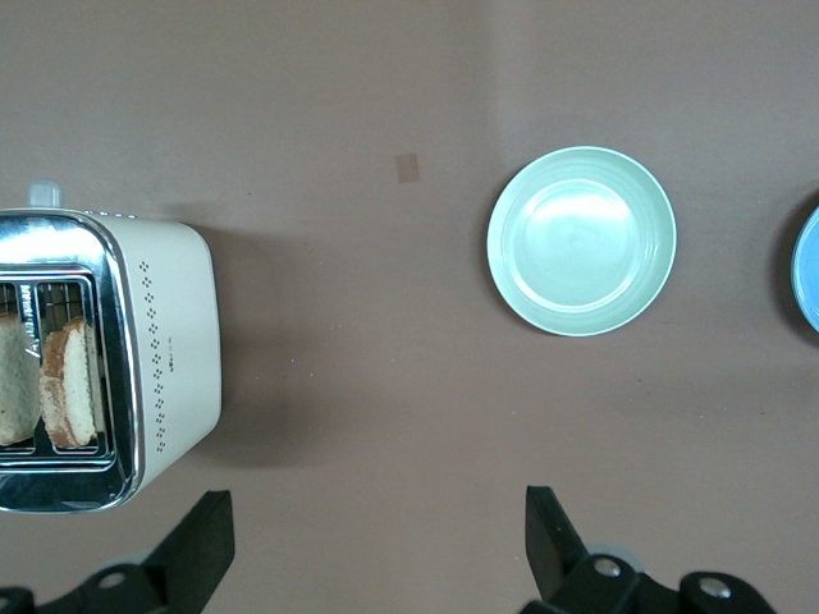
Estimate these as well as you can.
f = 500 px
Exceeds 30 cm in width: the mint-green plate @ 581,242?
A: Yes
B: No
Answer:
B
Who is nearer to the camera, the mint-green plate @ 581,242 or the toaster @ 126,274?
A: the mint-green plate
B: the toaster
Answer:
B
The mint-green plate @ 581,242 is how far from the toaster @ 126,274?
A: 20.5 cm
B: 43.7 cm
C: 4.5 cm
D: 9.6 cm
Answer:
B
